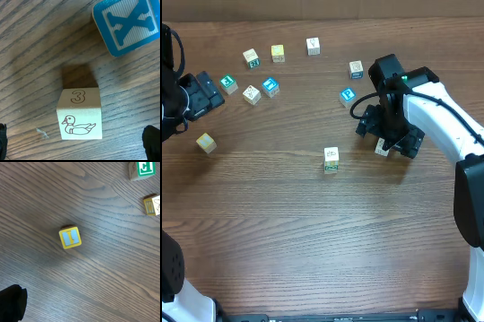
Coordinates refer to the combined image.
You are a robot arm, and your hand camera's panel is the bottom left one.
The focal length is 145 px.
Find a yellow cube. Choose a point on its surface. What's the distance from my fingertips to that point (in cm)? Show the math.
Where the fingertips would meet: at (91, 293), depth ≈ 9.5 cm
Yellow cube: at (70, 238), depth ≈ 22.5 cm
Ahead = object depth - fingertip depth = 22.5 - 9.5 = 13.0 cm
Right of the fingertips ≈ -3.5 cm
Down from the fingertips ≈ -4.0 cm
Total distance = √(ahead² + right² + down²) = √(13.0² + (-3.5)² + (-4.0)²) = 14.0 cm
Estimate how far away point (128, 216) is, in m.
0.264
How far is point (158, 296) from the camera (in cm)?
30.8
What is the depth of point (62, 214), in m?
0.246
